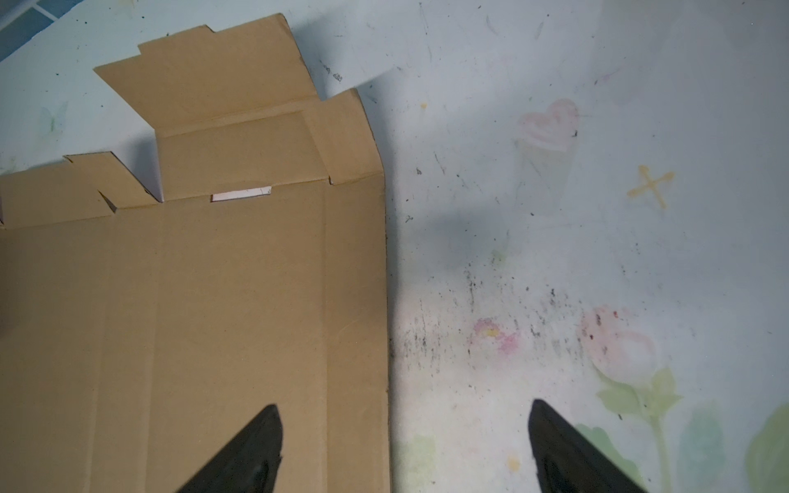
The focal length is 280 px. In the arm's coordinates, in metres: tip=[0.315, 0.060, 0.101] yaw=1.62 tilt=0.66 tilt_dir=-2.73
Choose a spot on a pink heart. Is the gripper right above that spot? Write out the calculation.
Pink heart: at (551, 128)
Spot straight below the gripper: (435, 361)
Offset right in the picture: about 0.079 m
Offset up in the picture: about 0.140 m
Picture right, in the arm's axes = (cos(yaw), sin(yaw)) = (cos(1.62), sin(1.62)) = (-0.049, 0.999)
Picture up, in the arm's axes = (-sin(yaw), cos(yaw)) = (-0.999, -0.049)
Move = offset right * picture right + offset up * picture up = 0.079 * (-0.049, 0.999) + 0.140 * (-0.999, -0.049) = (-0.144, 0.072) m
Goal = tip + move = (0.315, 0.060) + (-0.144, 0.072) = (0.171, 0.132) m
Distance to move = sqrt((-0.144)^2 + 0.072^2) = 0.161 m
Lined up (within 0.02 m)? 0.161 >= 0.02, so no
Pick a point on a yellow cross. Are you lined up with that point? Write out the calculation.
Yellow cross: at (651, 185)
Spot straight below the gripper: (435, 361)
Offset right in the picture: about 0.130 m
Offset up in the picture: about 0.100 m
Picture right, in the arm's axes = (cos(yaw), sin(yaw)) = (cos(1.62), sin(1.62)) = (-0.049, 0.999)
Picture up, in the arm's axes = (-sin(yaw), cos(yaw)) = (-0.999, -0.049)
Move = offset right * picture right + offset up * picture up = 0.130 * (-0.049, 0.999) + 0.100 * (-0.999, -0.049) = (-0.106, 0.125) m
Goal = tip + move = (0.315, 0.060) + (-0.106, 0.125) = (0.209, 0.185) m
Distance to move = sqrt((-0.106)^2 + 0.125^2) = 0.164 m
Lined up (within 0.02 m)? 0.164 >= 0.02, so no
